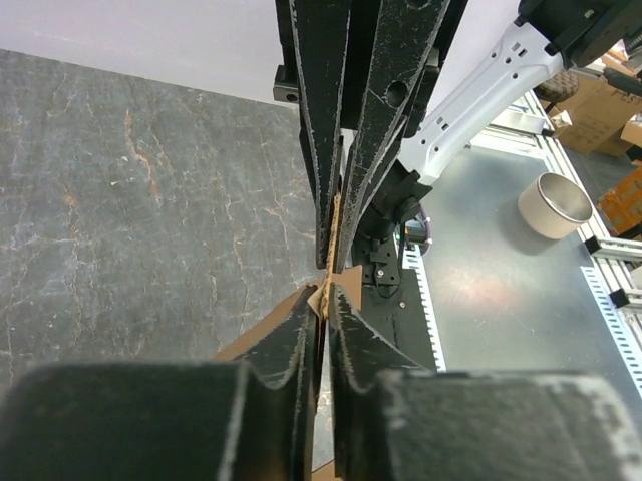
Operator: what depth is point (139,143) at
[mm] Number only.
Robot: 577
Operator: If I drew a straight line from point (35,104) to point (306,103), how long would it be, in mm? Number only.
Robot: 597
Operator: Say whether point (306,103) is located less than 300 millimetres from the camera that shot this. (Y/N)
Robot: Y
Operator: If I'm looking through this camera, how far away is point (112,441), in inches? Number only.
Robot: 1.2
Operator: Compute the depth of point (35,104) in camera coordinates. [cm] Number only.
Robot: 55.9
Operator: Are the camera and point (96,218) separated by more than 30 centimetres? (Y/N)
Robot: Y
